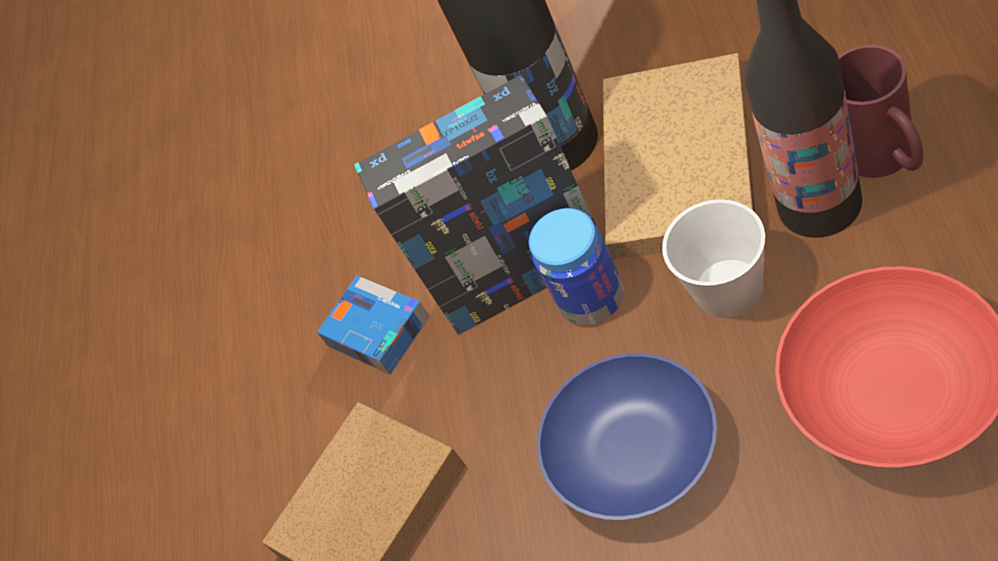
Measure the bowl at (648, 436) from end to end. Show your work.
Actual span: about 15.1 cm
Edges: (537, 436), (715, 436)
Span in the image = 715 - 537 = 178 px
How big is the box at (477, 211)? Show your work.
Actual span: about 16.1 cm
Edges: (402, 252), (567, 163)
Span in the image = sqrt((567 - 402)^2 + (252 - 163)^2) = 187 px
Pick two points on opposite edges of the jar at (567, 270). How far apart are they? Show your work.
Actual span: about 6.2 cm
Edges: (544, 282), (608, 251)
Span in the image = sqrt((608 - 544)^2 + (282 - 251)^2) = 71 px
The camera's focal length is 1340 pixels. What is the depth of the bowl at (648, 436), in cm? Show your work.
Depth = focal length * actual span / span in the image = 1340 * 15.1 / 178 = 113.7 cm
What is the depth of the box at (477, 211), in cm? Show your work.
Depth = focal length * actual span / span in the image = 1340 * 16.1 / 187 = 115.4 cm
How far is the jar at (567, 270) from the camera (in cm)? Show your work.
Depth = focal length * actual span / span in the image = 1340 * 6.2 / 71 = 117.0 cm
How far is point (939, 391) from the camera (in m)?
1.086
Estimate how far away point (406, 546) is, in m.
1.154
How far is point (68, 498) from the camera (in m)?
1.314
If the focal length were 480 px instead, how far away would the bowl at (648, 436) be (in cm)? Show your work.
Depth = focal length * actual span / span in the image = 480 * 15.1 / 178 = 40.7 cm
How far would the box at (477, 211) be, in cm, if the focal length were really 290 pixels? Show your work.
Depth = focal length * actual span / span in the image = 290 * 16.1 / 187 = 25.0 cm
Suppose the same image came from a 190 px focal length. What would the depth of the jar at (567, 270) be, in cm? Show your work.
Depth = focal length * actual span / span in the image = 190 * 6.2 / 71 = 16.6 cm
